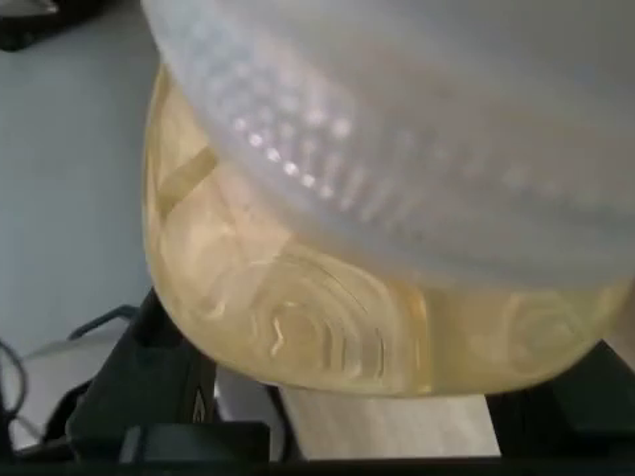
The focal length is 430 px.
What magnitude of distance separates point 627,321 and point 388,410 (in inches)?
8.57

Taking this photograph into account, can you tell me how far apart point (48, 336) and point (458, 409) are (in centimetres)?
110.2

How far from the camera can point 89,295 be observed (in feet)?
3.742

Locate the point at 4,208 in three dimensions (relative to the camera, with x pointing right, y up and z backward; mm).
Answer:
(-938, 89, -1252)

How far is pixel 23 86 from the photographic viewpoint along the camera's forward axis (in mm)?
1468

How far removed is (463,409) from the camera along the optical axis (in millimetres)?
348

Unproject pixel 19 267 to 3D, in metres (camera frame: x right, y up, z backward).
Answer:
(-0.837, -0.084, -1.174)

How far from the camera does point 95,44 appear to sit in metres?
1.558

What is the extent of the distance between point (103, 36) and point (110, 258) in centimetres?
91.2

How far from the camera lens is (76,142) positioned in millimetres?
1366

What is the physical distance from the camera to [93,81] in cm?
148.6

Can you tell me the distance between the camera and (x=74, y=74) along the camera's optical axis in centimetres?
149.7

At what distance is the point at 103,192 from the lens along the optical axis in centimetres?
129.2

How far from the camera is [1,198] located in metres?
1.267

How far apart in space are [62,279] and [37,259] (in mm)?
107

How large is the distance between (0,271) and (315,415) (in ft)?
3.963

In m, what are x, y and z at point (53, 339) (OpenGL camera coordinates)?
(-0.680, -0.261, -1.083)
